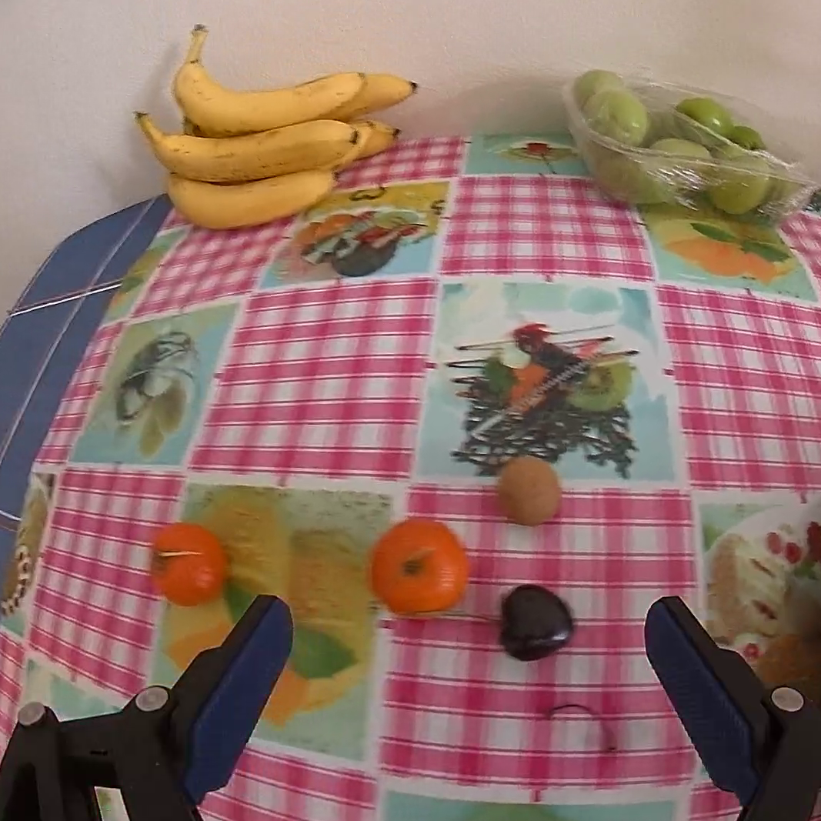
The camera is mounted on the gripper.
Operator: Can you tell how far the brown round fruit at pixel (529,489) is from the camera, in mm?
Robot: About 179 mm
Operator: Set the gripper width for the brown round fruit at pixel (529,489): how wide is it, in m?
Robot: About 0.024 m
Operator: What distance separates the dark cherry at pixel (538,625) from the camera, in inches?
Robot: About 6.3 in
